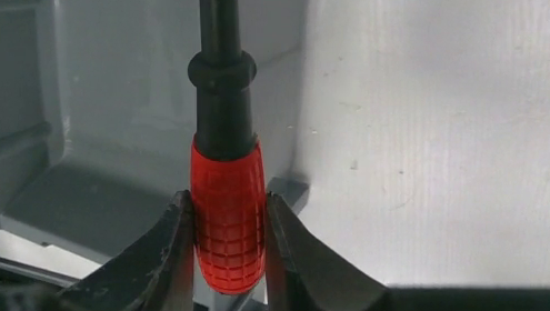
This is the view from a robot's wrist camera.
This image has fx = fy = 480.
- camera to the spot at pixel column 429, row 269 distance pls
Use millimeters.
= 400
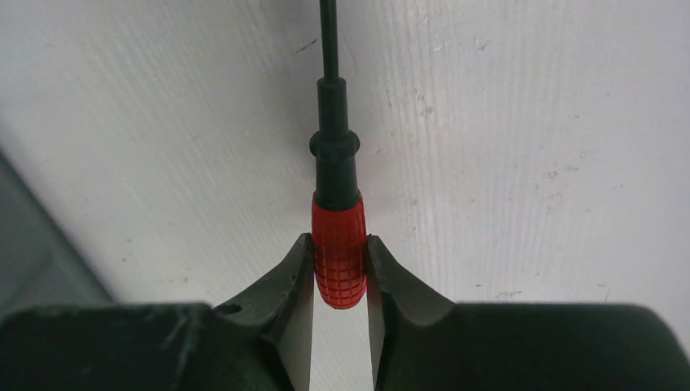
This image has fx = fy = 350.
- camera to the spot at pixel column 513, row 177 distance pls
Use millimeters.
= 174
